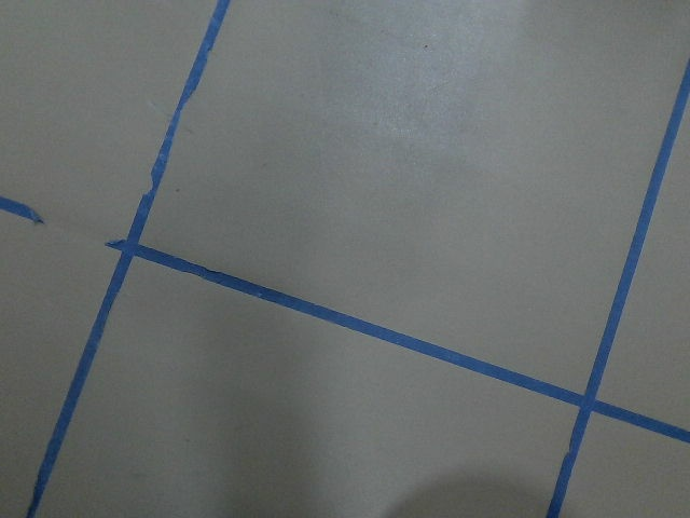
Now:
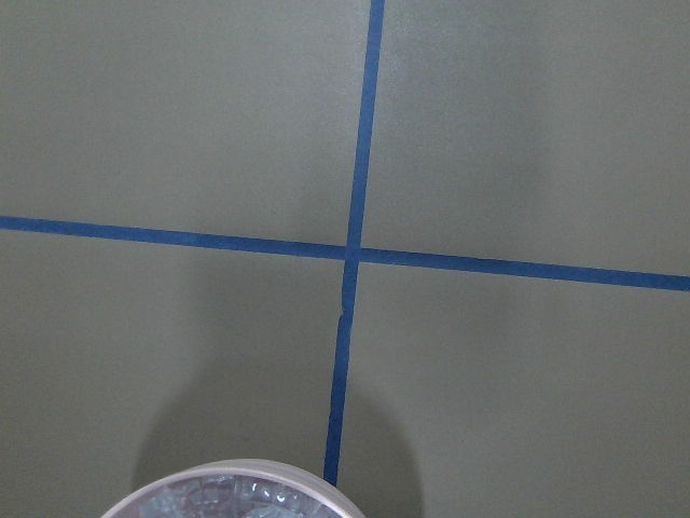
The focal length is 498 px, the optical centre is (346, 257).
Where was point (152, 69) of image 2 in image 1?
[450, 198]
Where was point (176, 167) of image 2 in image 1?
[453, 291]
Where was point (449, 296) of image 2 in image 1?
[657, 456]
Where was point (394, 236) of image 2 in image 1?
[625, 397]
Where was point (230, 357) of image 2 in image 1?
[467, 469]
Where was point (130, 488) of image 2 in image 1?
out of view
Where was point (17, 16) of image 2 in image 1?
[334, 112]
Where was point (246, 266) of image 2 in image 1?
[497, 392]
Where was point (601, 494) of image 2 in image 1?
out of view
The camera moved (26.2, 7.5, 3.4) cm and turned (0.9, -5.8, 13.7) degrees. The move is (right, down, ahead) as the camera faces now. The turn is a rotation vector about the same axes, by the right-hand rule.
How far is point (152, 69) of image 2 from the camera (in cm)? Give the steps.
Match in image 1: (450, 198)
Lens distortion: small
With the camera's turn undone = (450, 198) rotated by (-0.9, 5.8, -13.7) degrees = (487, 175)
Parallax in x = 487 - 152 = 335 px
Pixels from centre = 487 - 346 = 141 px
Depth = (focal length * move right - pixels from centre * move ahead) / parallax = (498 * 26.2 - 141 * 3.4) / 335 = (13047.6 - 479.4) / 335 = 12568.2 / 335 = 37.5 cm
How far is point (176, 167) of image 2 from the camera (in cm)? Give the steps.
Match in image 1: (453, 291)
Lens distortion: small
With the camera's turn undone = (453, 291) rotated by (-0.9, 5.8, -13.7) degrees = (513, 267)
Parallax in x = 513 - 176 = 337 px
Pixels from centre = 513 - 346 = 167 px
Depth = (focal length * move right - pixels from centre * move ahead) / parallax = (498 * 26.2 - 167 * 3.4) / 337 = (13047.6 - 567.8) / 337 = 12479.8 / 337 = 37.0 cm
